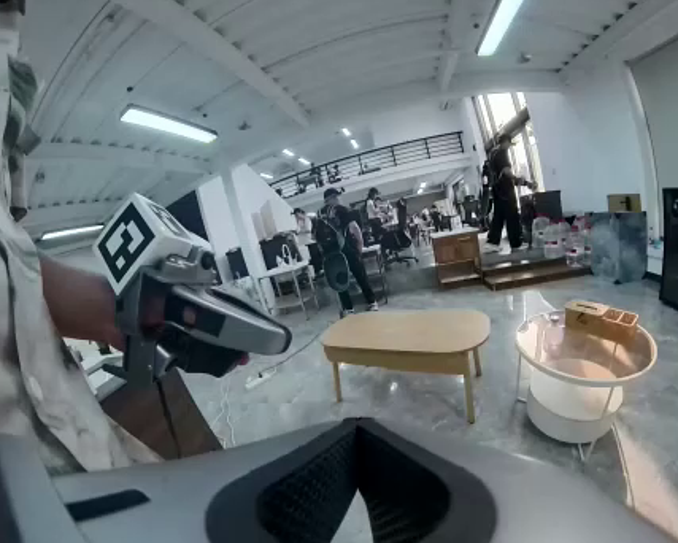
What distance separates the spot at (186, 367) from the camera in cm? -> The distance from the camera to the spot at (186, 367) comes out to 21 cm.
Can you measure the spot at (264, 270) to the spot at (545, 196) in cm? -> The spot at (264, 270) and the spot at (545, 196) are 497 cm apart.
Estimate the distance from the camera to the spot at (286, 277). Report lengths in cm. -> The camera is separated from the spot at (286, 277) by 423 cm.
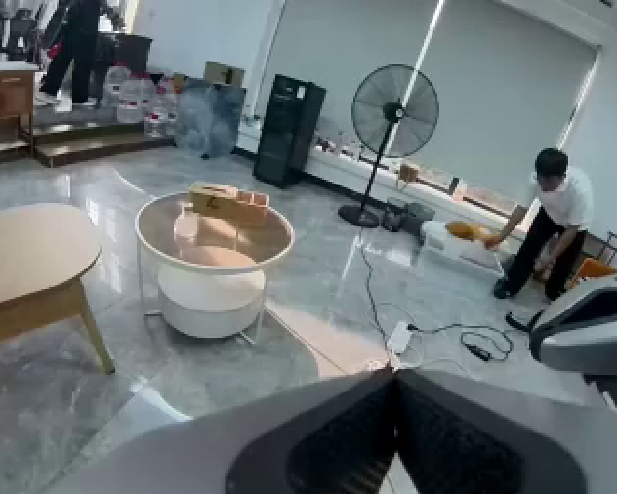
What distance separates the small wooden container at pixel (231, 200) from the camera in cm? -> The distance from the camera to the small wooden container at pixel (231, 200) comes out to 123 cm.
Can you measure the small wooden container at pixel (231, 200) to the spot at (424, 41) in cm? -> The small wooden container at pixel (231, 200) and the spot at (424, 41) are 286 cm apart.
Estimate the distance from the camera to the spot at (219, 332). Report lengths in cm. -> The camera is separated from the spot at (219, 332) by 126 cm.
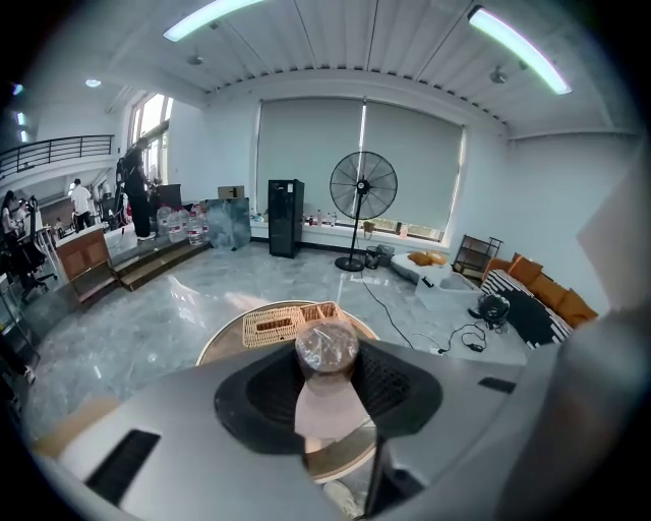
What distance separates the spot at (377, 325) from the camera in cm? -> The distance from the camera to the spot at (377, 325) comes out to 120 cm.
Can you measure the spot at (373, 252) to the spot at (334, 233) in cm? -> The spot at (373, 252) and the spot at (334, 233) are 77 cm apart.
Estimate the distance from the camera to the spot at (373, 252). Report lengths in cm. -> The camera is separated from the spot at (373, 252) by 223 cm.
